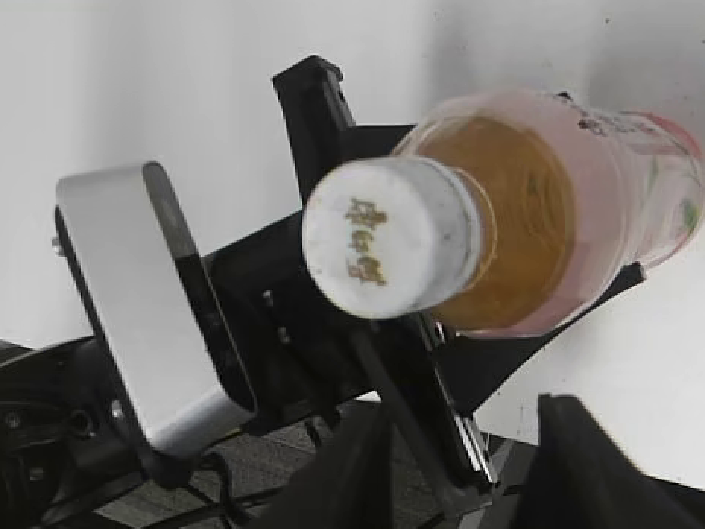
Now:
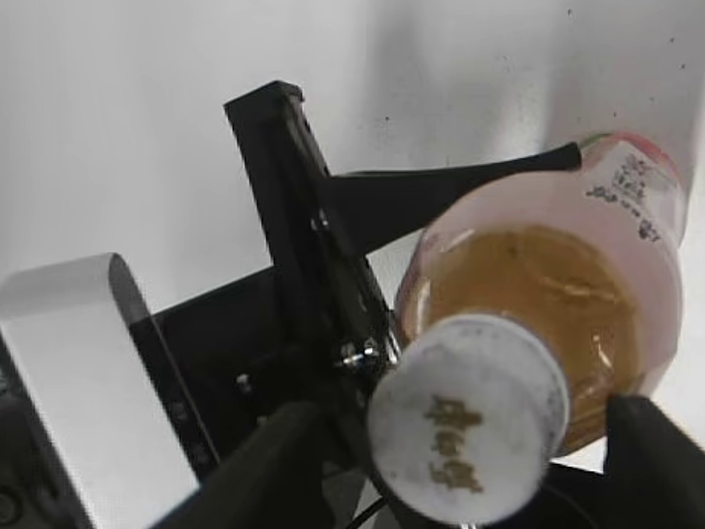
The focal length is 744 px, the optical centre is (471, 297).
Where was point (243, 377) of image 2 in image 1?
[268, 293]
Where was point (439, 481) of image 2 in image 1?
[354, 275]
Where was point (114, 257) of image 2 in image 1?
[154, 162]
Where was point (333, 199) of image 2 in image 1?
[354, 148]
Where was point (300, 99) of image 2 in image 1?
[336, 75]
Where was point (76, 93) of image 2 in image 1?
[188, 119]
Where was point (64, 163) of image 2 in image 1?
[175, 181]
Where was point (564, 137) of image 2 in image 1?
hidden
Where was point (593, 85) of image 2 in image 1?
[627, 86]
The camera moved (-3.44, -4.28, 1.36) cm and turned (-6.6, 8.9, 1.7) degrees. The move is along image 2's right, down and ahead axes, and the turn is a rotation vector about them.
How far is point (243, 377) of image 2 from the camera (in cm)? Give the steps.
In image 1: (268, 293)
Lens distortion: small
Without the rotation = (268, 293) rotated by (6.6, -8.9, -1.7) degrees = (134, 212)
Shift in y = 212 - 377 = -165 px
Pixels from centre = 212 - 297 = -85 px
Depth = (focal length · move down - pixels from centre · move ahead) / shift = (744 · (-4.28) - (-85) · 1.36) / (-165) = (-3184.32 - (-115.6)) / (-165) = -3068.72 / (-165) = 18.6 cm
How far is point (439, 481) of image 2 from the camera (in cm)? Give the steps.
In image 1: (354, 275)
Lens distortion: small
Without the rotation = (354, 275) rotated by (6.6, -8.9, -1.7) degrees = (228, 191)
Shift in y = 191 - 481 = -290 px
Pixels from centre = 191 - 297 = -106 px
Depth = (focal length · move down - pixels from centre · move ahead) / shift = (744 · (-4.28) - (-106) · 1.36) / (-290) = (-3184.32 - (-144.16)) / (-290) = -3040.16 / (-290) = 10.5 cm
